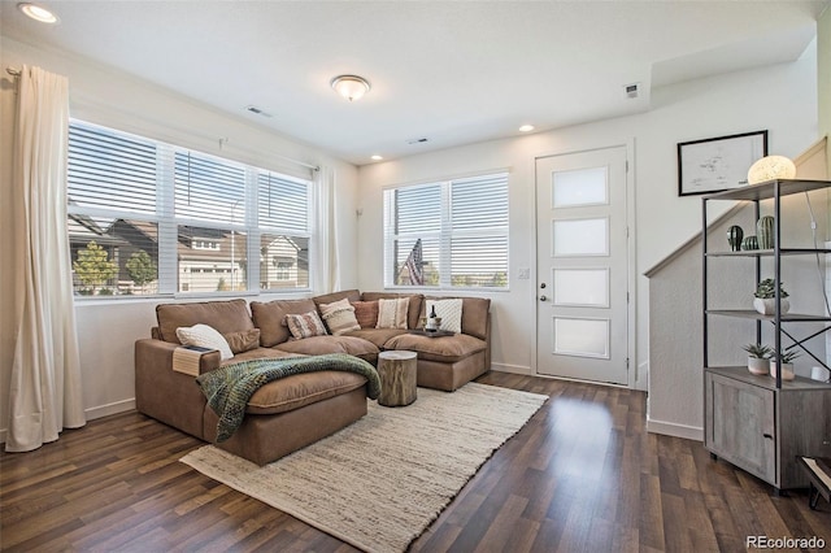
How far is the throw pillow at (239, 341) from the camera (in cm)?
341.4
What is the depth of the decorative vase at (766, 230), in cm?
218.8
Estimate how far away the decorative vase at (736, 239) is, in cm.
234.6
